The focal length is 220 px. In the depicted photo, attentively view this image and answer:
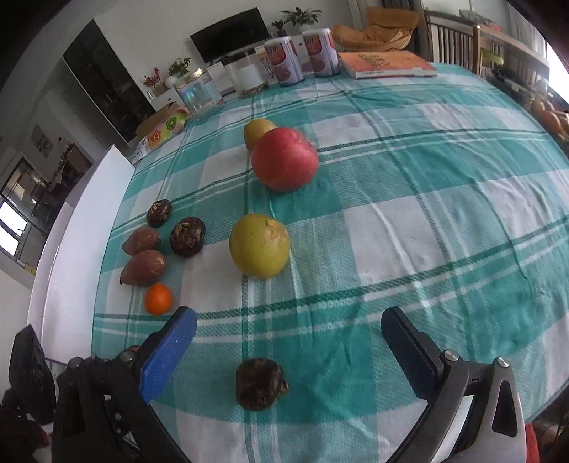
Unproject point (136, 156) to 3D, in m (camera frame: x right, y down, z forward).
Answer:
(-0.412, -0.239, 0.455)

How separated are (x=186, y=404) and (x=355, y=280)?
0.622 ft

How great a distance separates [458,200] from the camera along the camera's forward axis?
0.165 m

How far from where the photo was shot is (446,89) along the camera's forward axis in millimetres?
261

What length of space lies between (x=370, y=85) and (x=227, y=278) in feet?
1.370

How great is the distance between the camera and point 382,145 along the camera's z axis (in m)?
0.227

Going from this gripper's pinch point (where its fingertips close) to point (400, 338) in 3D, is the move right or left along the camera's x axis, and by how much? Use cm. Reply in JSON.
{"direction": "right", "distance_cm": 5.0}

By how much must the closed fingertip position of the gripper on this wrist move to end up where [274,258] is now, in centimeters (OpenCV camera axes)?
(-1.1, -2.6, 3.4)

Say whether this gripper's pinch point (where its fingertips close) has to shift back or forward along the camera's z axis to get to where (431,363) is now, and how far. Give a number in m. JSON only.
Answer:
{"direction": "back", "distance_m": 0.071}

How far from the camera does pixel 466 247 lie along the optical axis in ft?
0.470

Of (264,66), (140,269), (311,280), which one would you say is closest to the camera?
(311,280)

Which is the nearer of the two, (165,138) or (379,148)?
(379,148)

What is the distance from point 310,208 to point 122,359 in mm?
194

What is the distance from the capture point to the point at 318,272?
0.176 meters

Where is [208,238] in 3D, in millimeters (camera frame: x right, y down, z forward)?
(-90, -7, 235)

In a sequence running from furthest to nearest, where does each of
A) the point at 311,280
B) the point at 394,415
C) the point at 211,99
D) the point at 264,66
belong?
the point at 211,99, the point at 264,66, the point at 311,280, the point at 394,415

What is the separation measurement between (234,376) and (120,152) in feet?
1.840

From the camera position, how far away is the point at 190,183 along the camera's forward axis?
11.99 inches

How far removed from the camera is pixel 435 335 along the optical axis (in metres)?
0.123

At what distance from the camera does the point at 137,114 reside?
2193mm

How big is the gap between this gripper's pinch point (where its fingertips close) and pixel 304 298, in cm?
4.1

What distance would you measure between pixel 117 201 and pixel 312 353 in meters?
0.489

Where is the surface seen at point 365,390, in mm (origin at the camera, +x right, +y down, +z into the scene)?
(54, 101, 121)

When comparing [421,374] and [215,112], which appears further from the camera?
[215,112]

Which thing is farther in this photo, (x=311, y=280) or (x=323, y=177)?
(x=323, y=177)

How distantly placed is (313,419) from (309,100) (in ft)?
1.453

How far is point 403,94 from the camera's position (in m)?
0.277
